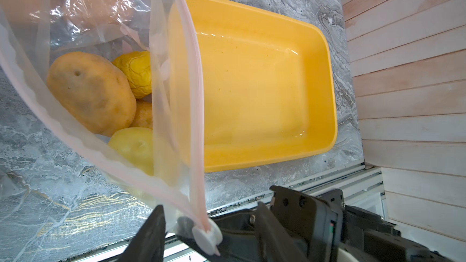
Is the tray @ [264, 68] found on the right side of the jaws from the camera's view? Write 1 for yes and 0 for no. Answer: 1
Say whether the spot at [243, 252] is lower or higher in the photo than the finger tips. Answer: lower
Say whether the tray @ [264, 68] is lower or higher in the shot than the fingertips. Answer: higher
